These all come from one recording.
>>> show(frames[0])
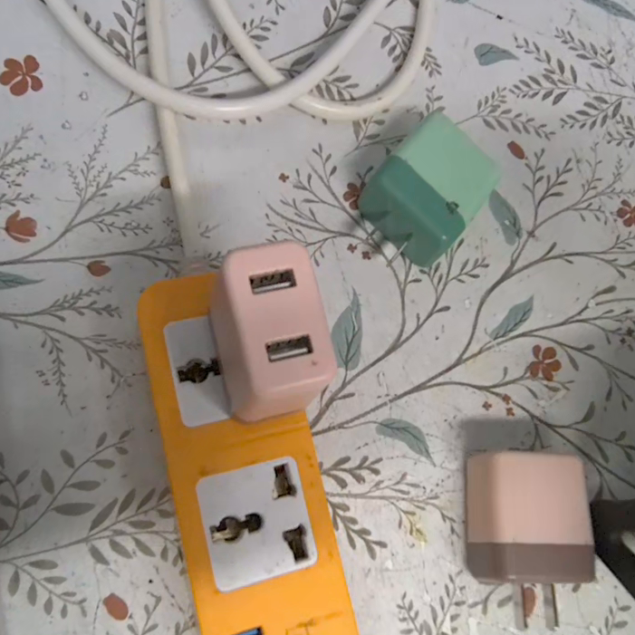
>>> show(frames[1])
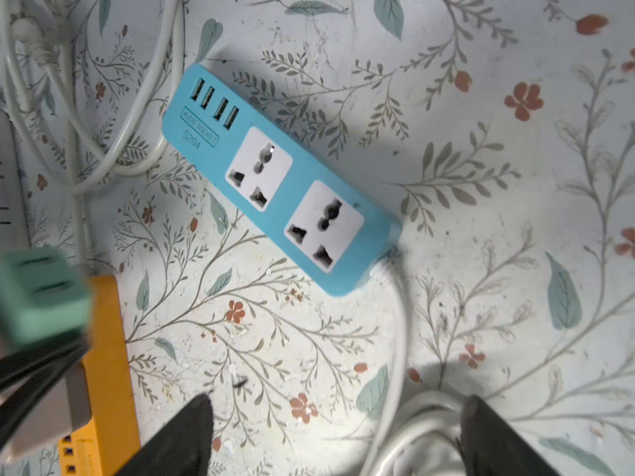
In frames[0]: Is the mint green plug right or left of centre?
right
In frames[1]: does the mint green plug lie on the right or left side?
left
